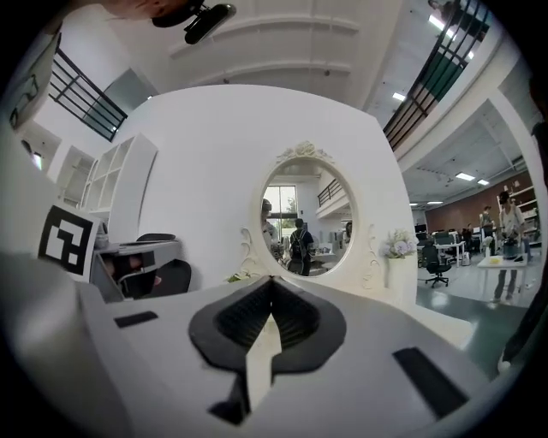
What distance separates pixel column 175, row 236 from the camera? Use a full sentence.
=> The camera's distance to pixel column 175, row 236 comes out to 60.1 centimeters.
Compare the depth of pixel column 178, row 151 and pixel column 311, row 182; which is closer to the camera? Use a full sentence.
=> Of pixel column 311, row 182 and pixel column 178, row 151, the one nearer the lens is pixel column 311, row 182.
Relative to the camera, is pixel column 382, row 174 farther off than pixel column 344, row 284?
=> Yes.
Which would the camera see as farther away: pixel column 192, row 218 or pixel column 354, row 188? Use a full sentence.
=> Of pixel column 192, row 218 and pixel column 354, row 188, the one sitting further away is pixel column 192, row 218.
